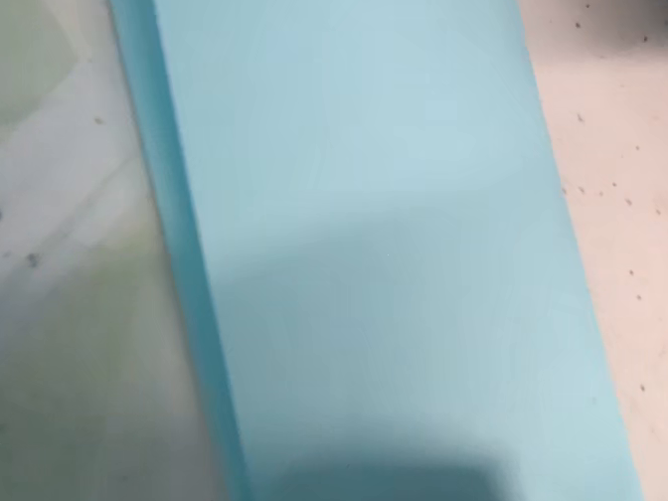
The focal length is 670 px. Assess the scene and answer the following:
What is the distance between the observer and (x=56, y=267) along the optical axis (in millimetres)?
97

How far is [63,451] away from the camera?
9.5 centimetres

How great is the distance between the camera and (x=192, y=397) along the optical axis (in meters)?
0.098

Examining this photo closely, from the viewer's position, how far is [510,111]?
112 mm

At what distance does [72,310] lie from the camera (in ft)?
0.317

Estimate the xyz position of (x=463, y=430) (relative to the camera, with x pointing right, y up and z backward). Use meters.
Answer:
(0.020, -0.025, -0.104)

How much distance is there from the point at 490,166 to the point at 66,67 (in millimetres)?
61

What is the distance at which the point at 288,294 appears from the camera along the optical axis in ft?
0.331

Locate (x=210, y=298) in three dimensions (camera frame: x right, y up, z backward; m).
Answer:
(-0.015, -0.005, -0.099)

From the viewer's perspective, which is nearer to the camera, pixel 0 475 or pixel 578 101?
pixel 0 475

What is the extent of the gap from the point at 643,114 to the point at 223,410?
0.086m

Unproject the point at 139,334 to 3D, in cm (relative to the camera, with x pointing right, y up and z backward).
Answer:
(-2.3, -0.9, -9.7)

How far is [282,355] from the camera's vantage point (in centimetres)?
10.0

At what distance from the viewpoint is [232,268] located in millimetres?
100

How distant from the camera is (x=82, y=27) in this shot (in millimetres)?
100

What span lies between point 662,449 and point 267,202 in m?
0.077

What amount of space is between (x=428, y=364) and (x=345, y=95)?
0.041 m

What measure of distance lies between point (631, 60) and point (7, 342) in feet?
0.348

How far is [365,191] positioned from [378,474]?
3.8 cm
